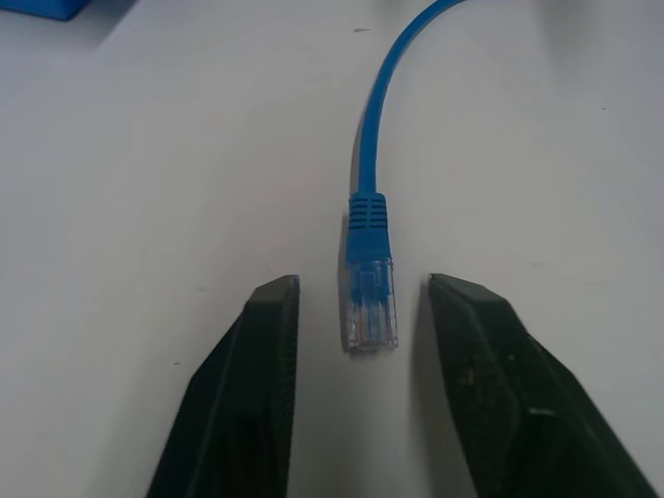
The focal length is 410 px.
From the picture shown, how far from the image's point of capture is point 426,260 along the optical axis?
106 millimetres

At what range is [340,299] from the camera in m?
0.10

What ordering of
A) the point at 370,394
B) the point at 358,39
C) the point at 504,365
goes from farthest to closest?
1. the point at 358,39
2. the point at 370,394
3. the point at 504,365

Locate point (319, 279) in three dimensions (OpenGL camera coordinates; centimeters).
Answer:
(-0.3, -0.7, -10.4)

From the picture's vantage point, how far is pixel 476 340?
0.07 meters

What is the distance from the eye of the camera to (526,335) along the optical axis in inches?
2.75

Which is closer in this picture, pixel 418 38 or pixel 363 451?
pixel 363 451

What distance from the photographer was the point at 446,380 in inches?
3.36

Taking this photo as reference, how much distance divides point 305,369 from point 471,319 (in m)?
0.04

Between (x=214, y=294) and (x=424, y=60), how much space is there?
11.1 centimetres

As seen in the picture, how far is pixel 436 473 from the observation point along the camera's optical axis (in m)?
0.08

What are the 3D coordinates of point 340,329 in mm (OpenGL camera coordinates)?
(2, -19, -98)

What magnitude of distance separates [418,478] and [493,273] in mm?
51

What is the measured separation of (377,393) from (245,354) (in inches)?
1.35

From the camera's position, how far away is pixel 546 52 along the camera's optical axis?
155 millimetres

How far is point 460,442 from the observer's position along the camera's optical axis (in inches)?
3.20

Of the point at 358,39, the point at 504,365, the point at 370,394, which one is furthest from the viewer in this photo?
the point at 358,39

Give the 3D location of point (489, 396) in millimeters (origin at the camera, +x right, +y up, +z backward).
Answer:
(26, -24, -68)

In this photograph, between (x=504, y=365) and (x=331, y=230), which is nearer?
(x=504, y=365)

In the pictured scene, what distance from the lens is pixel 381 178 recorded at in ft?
0.39

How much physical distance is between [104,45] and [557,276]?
0.18m

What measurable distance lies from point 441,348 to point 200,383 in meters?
0.05
